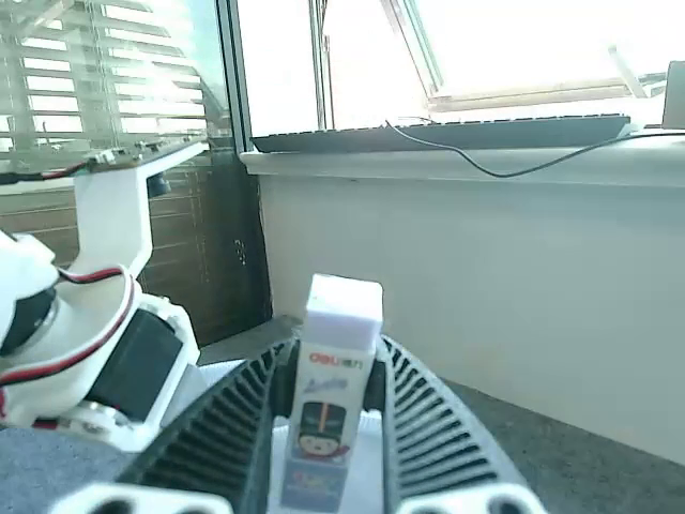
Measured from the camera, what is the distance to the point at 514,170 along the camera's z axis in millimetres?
419

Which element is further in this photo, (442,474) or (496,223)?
(496,223)

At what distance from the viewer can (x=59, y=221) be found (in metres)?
0.630

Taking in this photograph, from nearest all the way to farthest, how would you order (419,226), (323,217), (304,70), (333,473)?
(333,473)
(419,226)
(323,217)
(304,70)

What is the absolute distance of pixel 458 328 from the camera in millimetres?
547

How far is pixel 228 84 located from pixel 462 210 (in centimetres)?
41.8

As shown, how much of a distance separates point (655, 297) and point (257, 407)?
0.402m

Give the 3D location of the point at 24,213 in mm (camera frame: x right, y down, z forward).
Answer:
(-417, -55, 609)

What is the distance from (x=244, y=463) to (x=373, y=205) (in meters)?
0.517

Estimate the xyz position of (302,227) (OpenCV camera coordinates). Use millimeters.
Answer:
(-77, -43, 699)

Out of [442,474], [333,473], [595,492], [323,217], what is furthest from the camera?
[323,217]

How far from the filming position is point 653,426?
0.425 meters

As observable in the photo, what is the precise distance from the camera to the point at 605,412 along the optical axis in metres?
0.452

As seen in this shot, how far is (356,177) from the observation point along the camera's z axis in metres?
0.561

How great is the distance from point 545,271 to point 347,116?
492 mm

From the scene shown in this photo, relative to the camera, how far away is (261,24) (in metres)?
0.726

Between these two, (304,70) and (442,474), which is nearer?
(442,474)

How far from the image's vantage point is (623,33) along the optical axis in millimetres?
697

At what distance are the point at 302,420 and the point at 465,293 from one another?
434 millimetres

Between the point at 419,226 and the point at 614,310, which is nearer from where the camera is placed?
the point at 614,310

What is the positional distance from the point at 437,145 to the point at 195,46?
435 mm

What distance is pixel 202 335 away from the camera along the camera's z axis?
2.461 ft

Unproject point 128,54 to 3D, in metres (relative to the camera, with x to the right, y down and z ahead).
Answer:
(-0.305, -0.274, 0.653)
